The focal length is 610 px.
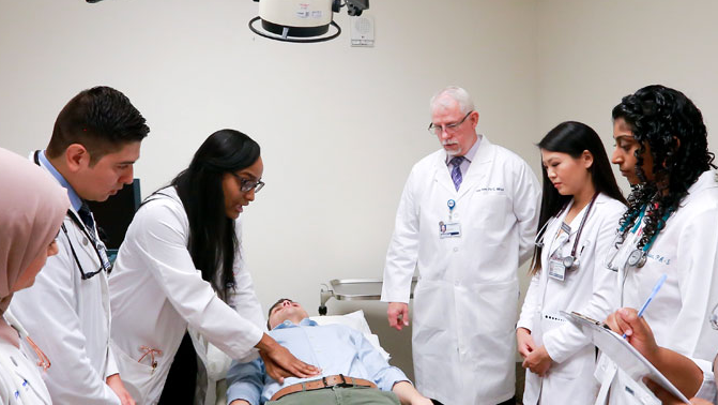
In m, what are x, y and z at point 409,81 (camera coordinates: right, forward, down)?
(0.29, 3.47, -0.68)

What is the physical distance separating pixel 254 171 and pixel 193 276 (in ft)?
1.24

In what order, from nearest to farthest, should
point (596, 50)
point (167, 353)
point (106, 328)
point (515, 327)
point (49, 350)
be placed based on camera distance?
point (49, 350) → point (106, 328) → point (167, 353) → point (515, 327) → point (596, 50)

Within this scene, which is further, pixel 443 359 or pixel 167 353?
pixel 443 359

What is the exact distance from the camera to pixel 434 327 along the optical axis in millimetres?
2571

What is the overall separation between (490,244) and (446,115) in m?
0.57

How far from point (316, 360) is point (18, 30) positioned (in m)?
2.24

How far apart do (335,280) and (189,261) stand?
156 centimetres

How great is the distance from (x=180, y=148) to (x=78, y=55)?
65 centimetres

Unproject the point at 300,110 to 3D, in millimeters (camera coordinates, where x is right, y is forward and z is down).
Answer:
(-314, 3377, -497)

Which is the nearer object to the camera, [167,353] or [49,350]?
[49,350]

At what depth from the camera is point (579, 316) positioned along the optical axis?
3.61 feet

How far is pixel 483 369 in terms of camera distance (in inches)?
96.1

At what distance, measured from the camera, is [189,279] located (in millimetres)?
1844

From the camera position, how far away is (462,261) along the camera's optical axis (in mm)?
2483

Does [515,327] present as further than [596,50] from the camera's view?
No

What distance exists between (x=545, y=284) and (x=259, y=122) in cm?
186

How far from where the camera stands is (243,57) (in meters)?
3.31

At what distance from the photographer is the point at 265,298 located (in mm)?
3385

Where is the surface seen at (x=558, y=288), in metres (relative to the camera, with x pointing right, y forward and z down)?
(0.69, 2.04, 0.30)

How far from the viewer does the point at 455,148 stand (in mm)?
2575

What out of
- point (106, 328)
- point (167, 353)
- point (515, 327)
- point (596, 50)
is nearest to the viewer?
point (106, 328)

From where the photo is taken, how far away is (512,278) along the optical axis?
248 cm
